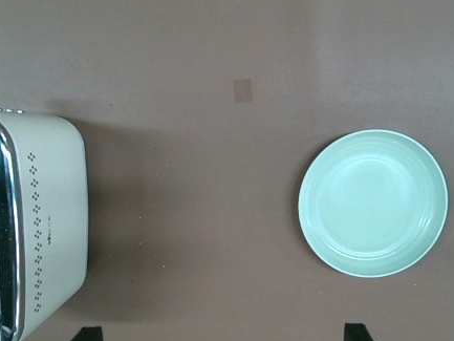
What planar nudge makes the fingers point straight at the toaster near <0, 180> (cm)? 22.0 cm to the left / 4.4 cm up
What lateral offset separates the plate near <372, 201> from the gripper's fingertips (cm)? 17.4 cm to the right
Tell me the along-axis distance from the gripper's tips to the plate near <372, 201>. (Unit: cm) 39.0 cm
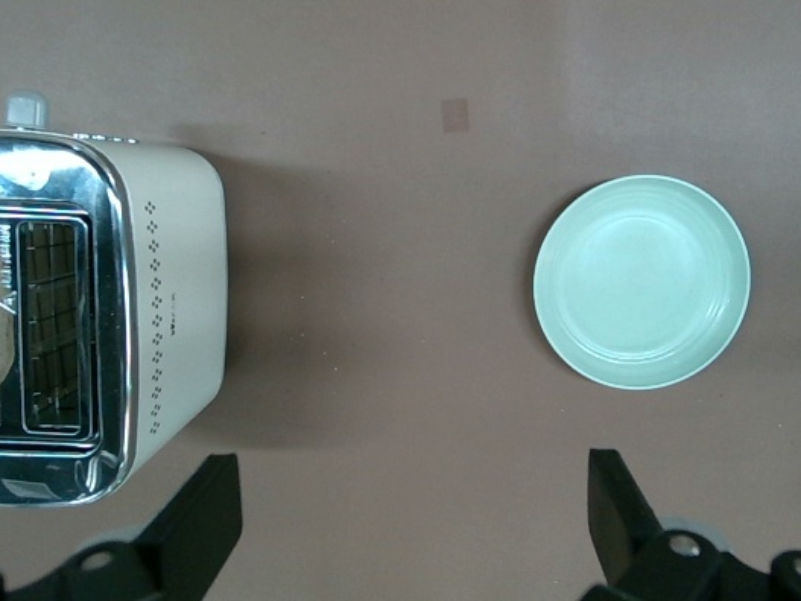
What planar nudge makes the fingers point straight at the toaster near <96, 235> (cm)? 21.4 cm to the left / 4.9 cm up
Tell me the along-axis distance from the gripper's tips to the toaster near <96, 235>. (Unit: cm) 20.7 cm
